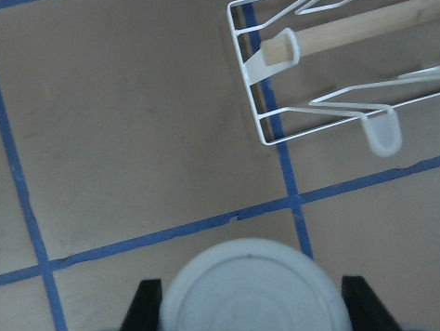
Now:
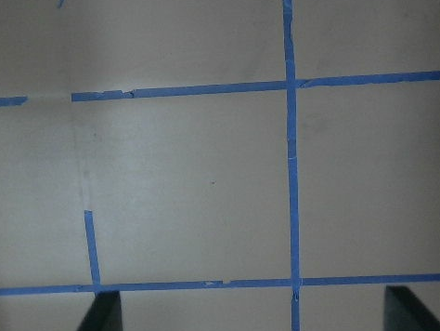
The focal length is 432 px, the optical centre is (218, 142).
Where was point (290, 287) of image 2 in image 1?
out of view
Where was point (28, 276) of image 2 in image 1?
out of view
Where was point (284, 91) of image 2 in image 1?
[39, 278]
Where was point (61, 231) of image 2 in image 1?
out of view
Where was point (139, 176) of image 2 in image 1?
out of view
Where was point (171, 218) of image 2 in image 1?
out of view
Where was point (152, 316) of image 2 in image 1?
out of view
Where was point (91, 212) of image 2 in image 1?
out of view
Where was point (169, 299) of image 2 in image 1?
out of view
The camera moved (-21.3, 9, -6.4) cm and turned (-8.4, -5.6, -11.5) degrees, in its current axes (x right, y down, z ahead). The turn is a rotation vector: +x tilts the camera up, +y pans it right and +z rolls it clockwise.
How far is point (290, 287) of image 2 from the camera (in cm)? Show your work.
Same point in image 1: out of view, so can't triangulate
Depth by eye ≈ 52.8 cm
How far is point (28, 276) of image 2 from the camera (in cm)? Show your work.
Same point in image 1: out of view, so can't triangulate
Depth by eye ≈ 54.5 cm
